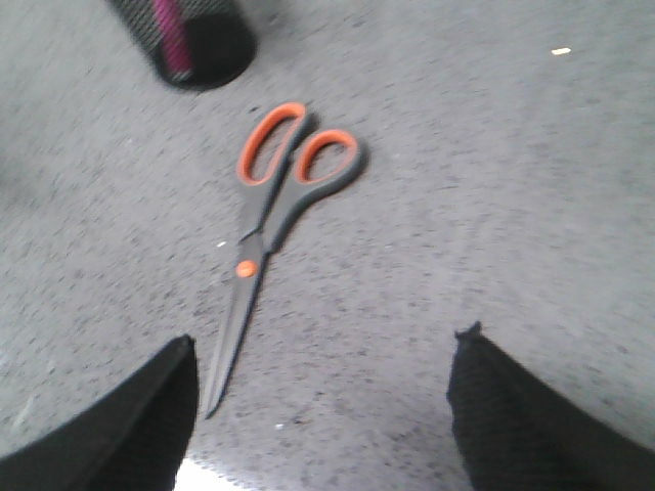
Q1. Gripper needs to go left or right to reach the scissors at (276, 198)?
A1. Left

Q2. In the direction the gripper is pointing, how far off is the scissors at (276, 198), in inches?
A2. 7.5 in

